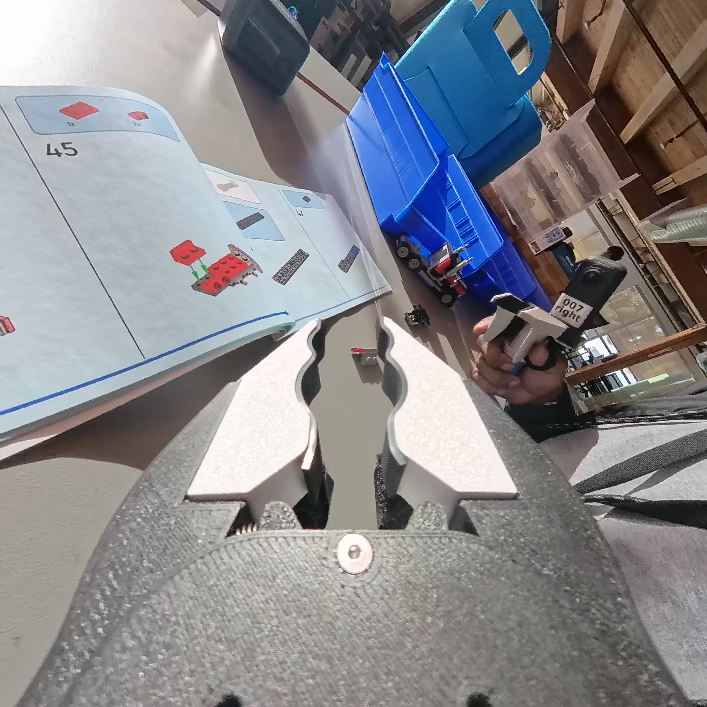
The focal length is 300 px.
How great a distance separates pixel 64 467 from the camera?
95mm

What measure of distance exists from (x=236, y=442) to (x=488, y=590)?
0.196ft

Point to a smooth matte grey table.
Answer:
(115, 497)

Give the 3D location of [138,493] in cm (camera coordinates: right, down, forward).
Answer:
(-4.6, 3.0, 6.4)

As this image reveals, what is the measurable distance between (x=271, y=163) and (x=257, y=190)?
0.058 metres

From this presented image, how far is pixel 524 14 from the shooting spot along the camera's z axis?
0.549 m

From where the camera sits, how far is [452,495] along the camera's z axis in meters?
0.063

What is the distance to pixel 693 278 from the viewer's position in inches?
191.69

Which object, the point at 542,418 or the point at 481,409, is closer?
the point at 481,409

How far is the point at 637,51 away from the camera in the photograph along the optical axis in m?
4.382

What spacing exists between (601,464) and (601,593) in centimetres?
31.4

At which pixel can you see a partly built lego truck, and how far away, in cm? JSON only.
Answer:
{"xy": [440, 269], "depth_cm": 40.9}

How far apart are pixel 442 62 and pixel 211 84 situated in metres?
0.633

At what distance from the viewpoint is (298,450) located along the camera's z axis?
0.238 ft

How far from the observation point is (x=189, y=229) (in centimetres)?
13.3

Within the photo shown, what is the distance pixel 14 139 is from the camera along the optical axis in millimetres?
112

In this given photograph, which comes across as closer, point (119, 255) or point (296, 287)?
point (119, 255)

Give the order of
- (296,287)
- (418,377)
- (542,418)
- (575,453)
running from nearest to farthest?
(418,377) < (296,287) < (575,453) < (542,418)

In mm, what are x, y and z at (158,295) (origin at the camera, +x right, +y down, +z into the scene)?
(-78, -23, 119)
